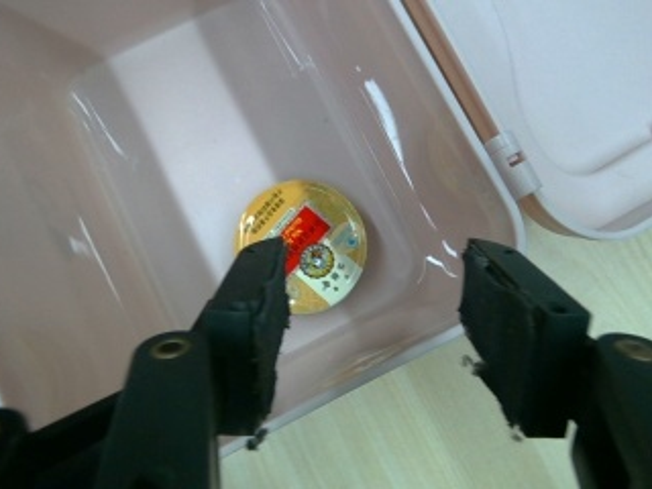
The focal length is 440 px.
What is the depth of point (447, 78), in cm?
14.5
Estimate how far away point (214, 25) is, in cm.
26.5
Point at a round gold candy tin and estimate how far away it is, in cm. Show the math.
Location: (298, 210)
Edge pixels: (262, 194), (349, 288)
Apparent size = √((349 − 262)² + (288 − 194)²) = 128 px
Actual size ≈ 6.6 cm
Depth = focal length × actual size ÷ apparent size = 440 × 6.6 ÷ 128 = 22.7 cm
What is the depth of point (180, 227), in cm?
25.3
